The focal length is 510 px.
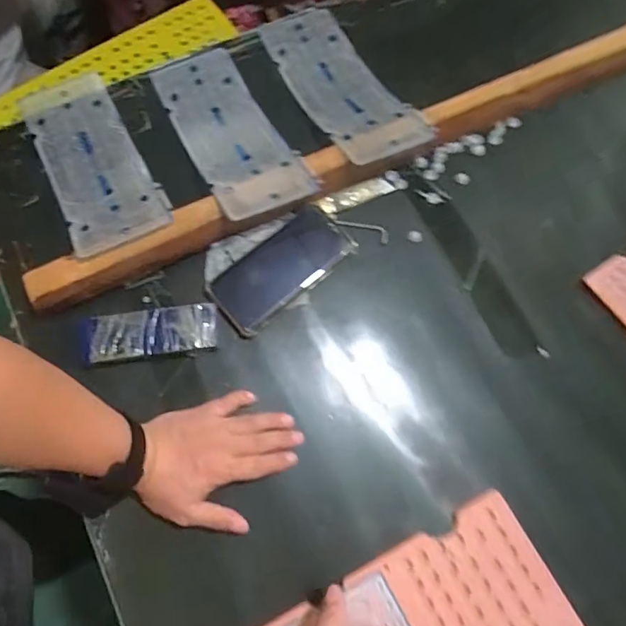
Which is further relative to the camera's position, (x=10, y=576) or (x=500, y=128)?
(x=500, y=128)

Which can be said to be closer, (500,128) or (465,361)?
(465,361)

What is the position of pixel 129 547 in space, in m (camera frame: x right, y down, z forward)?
(-0.173, 0.218, 0.476)

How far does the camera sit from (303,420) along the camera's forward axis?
534 mm

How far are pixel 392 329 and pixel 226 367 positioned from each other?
0.181 m

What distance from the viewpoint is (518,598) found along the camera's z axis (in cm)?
49.6

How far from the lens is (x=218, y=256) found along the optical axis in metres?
0.551

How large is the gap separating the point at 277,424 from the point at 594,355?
336mm

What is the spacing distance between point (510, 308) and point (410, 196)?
163 millimetres

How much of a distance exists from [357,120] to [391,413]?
13.19 inches

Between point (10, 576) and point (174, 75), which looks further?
point (174, 75)

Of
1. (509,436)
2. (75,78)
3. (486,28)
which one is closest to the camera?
(509,436)

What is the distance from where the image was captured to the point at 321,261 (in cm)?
56.0

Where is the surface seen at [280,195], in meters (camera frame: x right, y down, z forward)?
(-0.037, -0.126, 0.536)

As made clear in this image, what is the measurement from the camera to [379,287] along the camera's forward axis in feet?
1.863

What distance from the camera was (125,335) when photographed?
0.505 metres

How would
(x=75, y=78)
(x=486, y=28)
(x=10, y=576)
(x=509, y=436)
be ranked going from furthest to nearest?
1. (x=486, y=28)
2. (x=75, y=78)
3. (x=509, y=436)
4. (x=10, y=576)

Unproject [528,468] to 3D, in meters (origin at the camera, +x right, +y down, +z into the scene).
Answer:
(0.211, 0.153, 0.558)

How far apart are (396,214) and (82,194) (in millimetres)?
361

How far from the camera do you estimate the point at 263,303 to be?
1.779 ft

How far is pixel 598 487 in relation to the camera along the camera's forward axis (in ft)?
1.799

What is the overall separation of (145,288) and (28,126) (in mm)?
262

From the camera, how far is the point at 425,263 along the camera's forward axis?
58.5 centimetres
